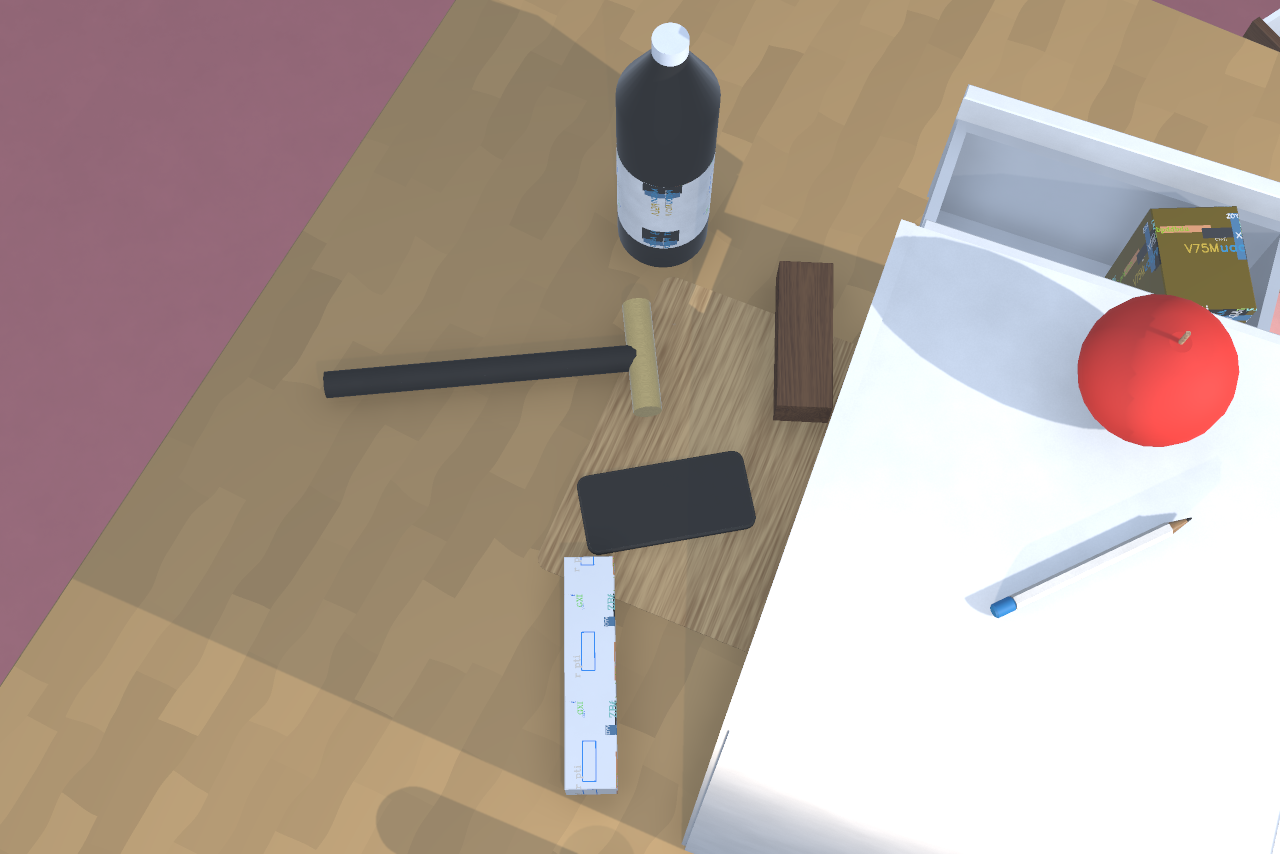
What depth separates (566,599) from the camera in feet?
4.269

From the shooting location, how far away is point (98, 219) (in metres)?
2.360

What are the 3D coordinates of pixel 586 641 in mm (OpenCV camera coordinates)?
(-46, 184, 1288)

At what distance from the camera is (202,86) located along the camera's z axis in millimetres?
2447

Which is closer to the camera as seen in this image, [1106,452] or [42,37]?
[1106,452]

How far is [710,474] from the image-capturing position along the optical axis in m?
1.372

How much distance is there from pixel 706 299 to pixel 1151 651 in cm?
78.0

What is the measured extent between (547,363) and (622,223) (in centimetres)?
15.4

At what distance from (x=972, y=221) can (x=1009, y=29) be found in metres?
0.514

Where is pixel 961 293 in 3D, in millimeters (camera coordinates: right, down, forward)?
(168, -70, 787)

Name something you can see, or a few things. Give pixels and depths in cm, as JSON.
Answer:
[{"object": "box", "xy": [590, 676], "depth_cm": 127.8}, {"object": "phone", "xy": [665, 502], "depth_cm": 136.2}]

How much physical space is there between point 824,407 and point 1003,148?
0.381 metres

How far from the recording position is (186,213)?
2.365 m

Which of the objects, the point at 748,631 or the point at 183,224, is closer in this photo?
the point at 748,631

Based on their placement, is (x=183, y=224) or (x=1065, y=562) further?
(x=183, y=224)

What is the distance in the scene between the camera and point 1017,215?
1.103 metres

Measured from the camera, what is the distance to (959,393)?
0.767m

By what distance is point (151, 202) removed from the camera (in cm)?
237.2
